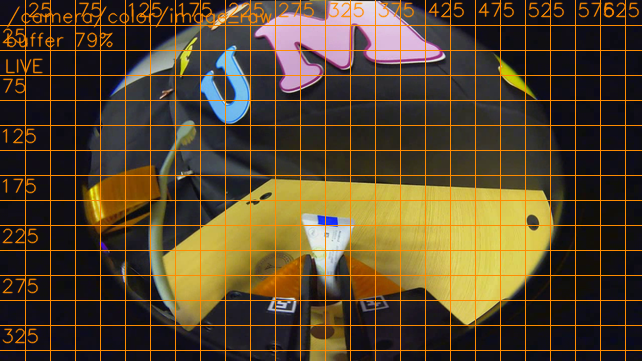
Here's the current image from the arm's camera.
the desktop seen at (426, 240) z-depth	213 mm.
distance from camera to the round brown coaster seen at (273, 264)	273 mm.
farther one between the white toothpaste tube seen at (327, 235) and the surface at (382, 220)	The surface at (382, 220).
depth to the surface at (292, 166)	582 mm.
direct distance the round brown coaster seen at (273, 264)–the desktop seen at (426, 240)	287 mm.
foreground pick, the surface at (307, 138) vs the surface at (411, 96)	The surface at (411, 96).
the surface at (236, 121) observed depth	487 mm.
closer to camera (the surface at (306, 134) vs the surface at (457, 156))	The surface at (457, 156).
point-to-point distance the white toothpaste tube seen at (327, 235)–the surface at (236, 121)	570 mm.
